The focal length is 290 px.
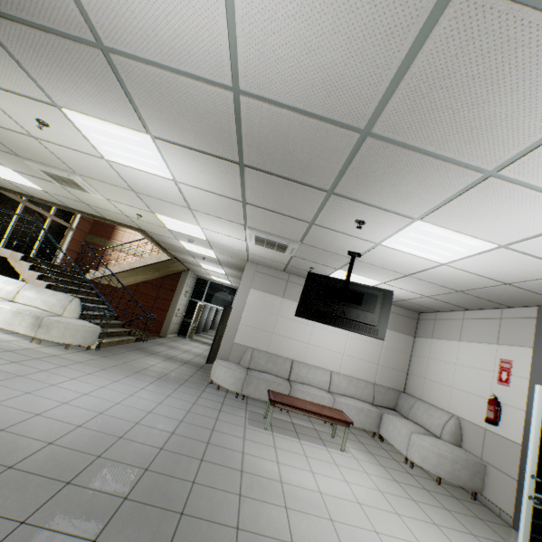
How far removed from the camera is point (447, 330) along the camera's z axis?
6.70m

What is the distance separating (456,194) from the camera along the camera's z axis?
2.53 m

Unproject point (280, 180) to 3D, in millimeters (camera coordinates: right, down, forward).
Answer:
(114, -997, 3202)

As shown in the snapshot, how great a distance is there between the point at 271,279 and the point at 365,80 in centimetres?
641

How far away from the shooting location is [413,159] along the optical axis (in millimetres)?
2264

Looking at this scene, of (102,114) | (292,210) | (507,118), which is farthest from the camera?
(292,210)

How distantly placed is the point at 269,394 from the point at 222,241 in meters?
3.43

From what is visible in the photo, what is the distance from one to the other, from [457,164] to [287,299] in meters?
6.03

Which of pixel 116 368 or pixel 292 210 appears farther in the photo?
pixel 116 368

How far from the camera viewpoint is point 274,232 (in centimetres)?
495

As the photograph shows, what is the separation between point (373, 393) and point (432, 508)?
347cm

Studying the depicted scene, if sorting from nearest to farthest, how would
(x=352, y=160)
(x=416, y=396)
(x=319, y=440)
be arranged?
(x=352, y=160) → (x=319, y=440) → (x=416, y=396)

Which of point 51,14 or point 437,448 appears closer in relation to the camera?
point 51,14

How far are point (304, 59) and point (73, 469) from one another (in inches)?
150

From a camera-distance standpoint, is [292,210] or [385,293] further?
[385,293]

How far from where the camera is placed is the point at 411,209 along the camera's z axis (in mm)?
2970

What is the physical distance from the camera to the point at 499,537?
143 inches

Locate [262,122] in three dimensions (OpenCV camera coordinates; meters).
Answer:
(-0.06, -1.21, 2.38)

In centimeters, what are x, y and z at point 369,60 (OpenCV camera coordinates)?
(55, -118, 162)

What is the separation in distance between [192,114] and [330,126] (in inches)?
48.3

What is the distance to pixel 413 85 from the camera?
1.68 m

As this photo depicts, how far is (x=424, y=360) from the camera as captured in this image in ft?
23.6

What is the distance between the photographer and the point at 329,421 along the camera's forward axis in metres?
5.22
